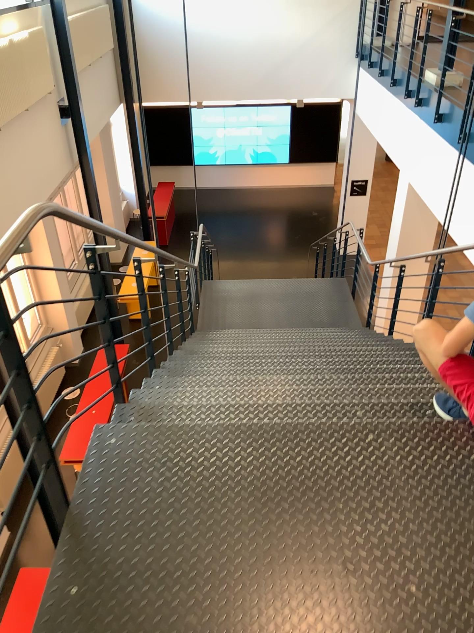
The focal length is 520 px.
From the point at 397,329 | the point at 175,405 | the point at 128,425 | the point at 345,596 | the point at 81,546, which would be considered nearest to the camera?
the point at 345,596

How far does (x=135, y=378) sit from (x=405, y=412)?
1587 millimetres

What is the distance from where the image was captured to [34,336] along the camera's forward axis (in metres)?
1.85

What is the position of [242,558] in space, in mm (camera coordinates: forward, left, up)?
(1596, -18, -756)

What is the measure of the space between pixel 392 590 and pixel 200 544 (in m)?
0.58

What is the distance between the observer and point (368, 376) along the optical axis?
3.15 m

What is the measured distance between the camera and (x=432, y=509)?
5.67 feet

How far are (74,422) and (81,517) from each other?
0.34 m

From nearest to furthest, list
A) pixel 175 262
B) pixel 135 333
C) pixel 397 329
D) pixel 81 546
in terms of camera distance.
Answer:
pixel 81 546 → pixel 135 333 → pixel 175 262 → pixel 397 329

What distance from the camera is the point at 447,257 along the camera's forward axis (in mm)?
4289

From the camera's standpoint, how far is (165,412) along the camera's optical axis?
220cm

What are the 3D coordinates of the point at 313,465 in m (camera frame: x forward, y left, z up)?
(1.89, -0.28, -0.56)

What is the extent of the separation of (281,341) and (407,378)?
1.86 metres

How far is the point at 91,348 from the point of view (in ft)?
7.99

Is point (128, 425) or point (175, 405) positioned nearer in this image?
point (128, 425)

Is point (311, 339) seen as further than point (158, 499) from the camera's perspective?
Yes

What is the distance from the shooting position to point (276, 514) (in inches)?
67.8

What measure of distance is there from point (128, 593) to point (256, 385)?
1.48 metres

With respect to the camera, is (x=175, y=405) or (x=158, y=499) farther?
(x=175, y=405)

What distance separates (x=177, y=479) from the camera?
6.05ft

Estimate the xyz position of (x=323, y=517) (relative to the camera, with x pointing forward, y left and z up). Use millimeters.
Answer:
(1713, -285, -675)

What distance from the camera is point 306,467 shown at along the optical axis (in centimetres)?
188
